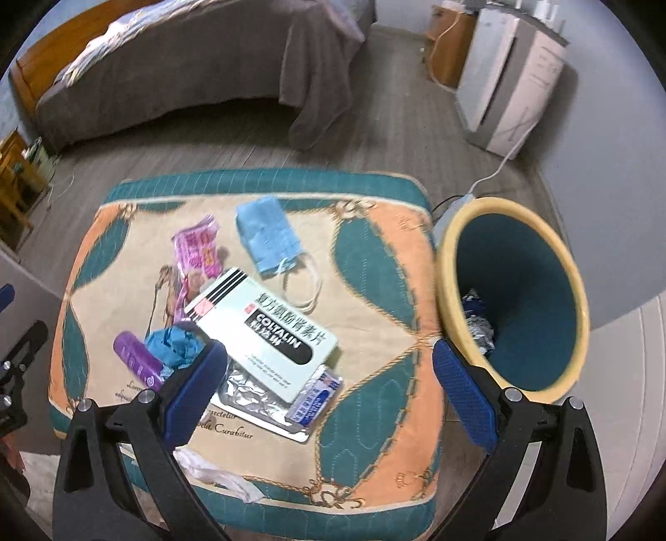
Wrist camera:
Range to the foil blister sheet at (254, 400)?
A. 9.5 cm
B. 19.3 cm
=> B
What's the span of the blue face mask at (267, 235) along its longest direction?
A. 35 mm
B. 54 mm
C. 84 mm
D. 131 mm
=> C
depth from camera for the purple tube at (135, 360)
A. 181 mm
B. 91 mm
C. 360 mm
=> A
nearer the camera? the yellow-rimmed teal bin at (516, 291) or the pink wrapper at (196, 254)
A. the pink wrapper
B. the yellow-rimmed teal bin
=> A
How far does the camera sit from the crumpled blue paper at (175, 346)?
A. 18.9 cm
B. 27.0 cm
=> A
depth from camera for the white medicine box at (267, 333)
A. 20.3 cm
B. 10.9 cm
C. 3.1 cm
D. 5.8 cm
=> A
